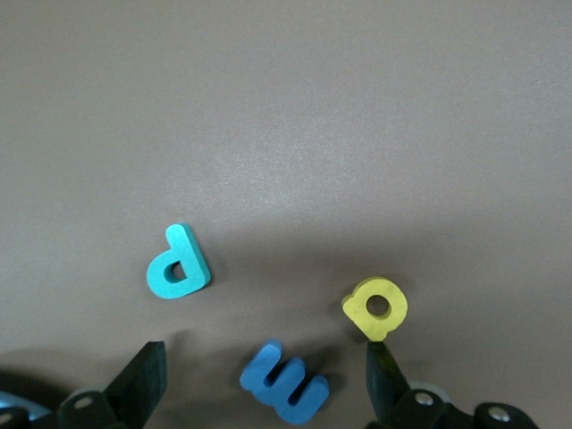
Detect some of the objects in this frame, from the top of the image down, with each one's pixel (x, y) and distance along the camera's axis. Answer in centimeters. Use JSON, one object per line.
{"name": "blue letter", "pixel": [184, 249], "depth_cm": 15.5}
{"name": "blue letter", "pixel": [277, 394], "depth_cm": 15.5}

